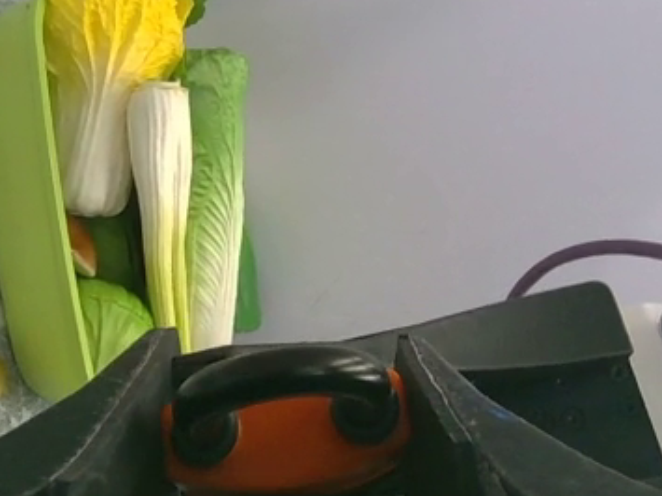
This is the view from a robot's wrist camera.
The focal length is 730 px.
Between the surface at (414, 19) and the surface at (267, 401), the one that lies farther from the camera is the surface at (414, 19).
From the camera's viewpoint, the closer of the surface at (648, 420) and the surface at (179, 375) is the surface at (179, 375).
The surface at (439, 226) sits 0.755 meters from the camera.
